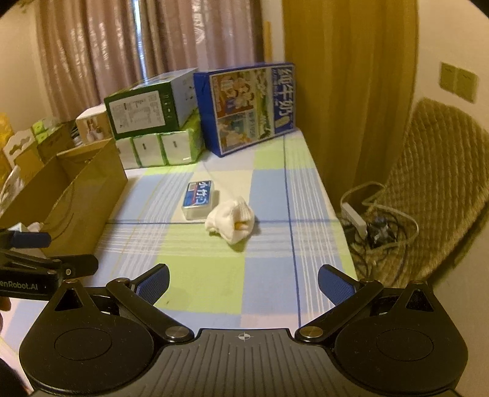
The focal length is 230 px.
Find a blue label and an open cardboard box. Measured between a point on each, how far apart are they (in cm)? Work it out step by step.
Blue label: pixel (199, 199), depth ~ 41.3 cm
Open cardboard box: pixel (76, 195), depth ~ 32.6 cm
Difference across the image ~ 21.6 cm
Depth difference = 41.3 - 32.6 = 8.7 cm
Straight-line distance = sqrt(difference across the image**2 + depth difference**2) = sqrt(21.6**2 + 8.7**2) = 23.3 cm
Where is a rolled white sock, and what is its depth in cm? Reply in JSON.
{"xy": [231, 220], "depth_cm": 34.1}
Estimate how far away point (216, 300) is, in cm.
29.2
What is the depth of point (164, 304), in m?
0.29
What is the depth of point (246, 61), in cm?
125.3
